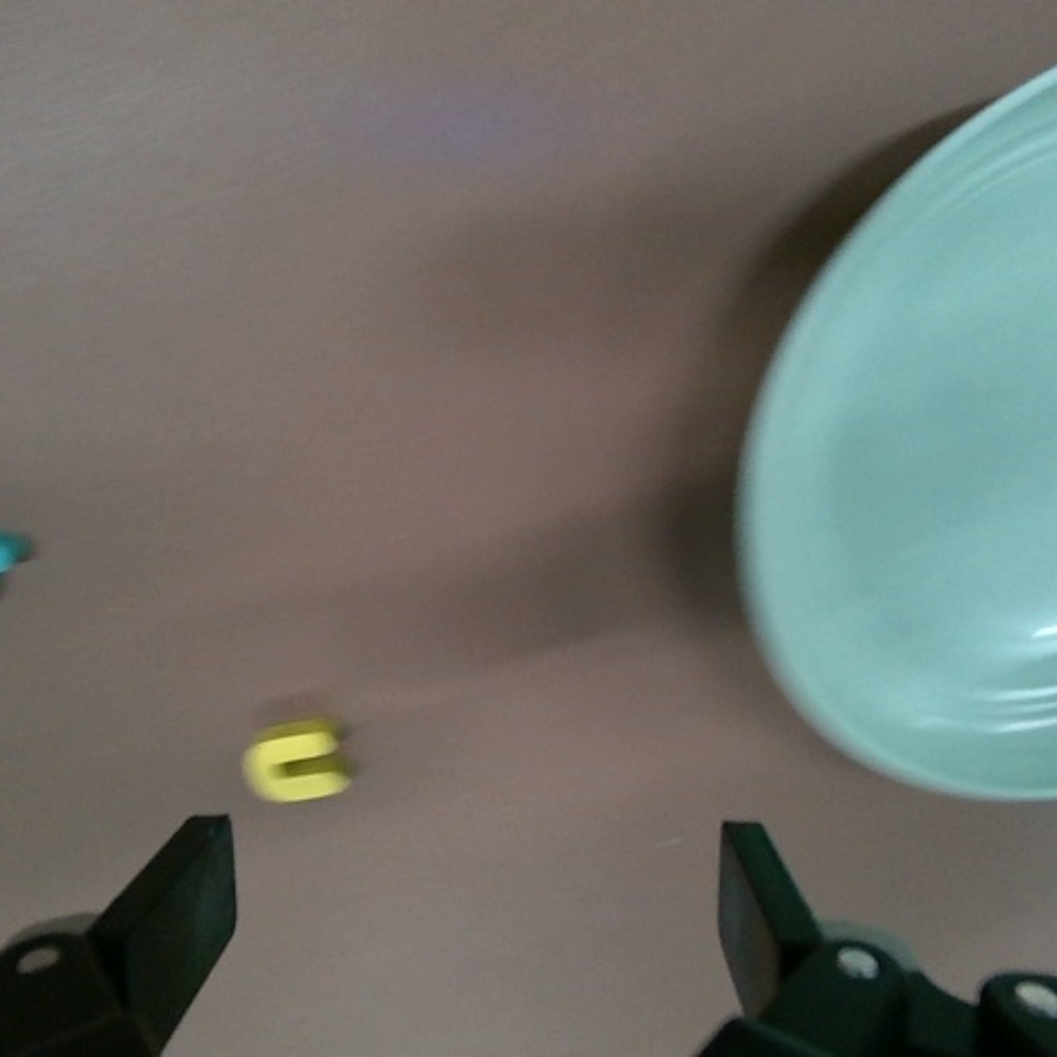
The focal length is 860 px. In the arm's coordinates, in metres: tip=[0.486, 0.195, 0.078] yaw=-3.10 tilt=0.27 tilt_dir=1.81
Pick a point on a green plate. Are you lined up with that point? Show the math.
Green plate: pixel (992, 467)
Spot straight below the gripper: (483, 634)
Error right in the picture ≈ 0.138 m
Error up in the picture ≈ 0.047 m
Picture right, in the arm's axes = (cos(yaw), sin(yaw)) = (cos(-3.10), sin(-3.10)) = (-0.999, -0.042)
Picture up, in the arm's axes = (-sin(yaw), cos(yaw)) = (0.042, -0.999)
Move = error right × picture right + error up × picture up = 0.138 × (-0.999, -0.042) + 0.047 × (0.042, -0.999) = (-0.136, -0.053) m
New position = tip + move = (0.486, 0.195) + (-0.136, -0.053) = (0.350, 0.142) m
Distance to move = √((-0.136)² + (-0.053)²) = 0.146 m
Lined up (within 0.02 m)? 0.146 ≥ 0.02, so no
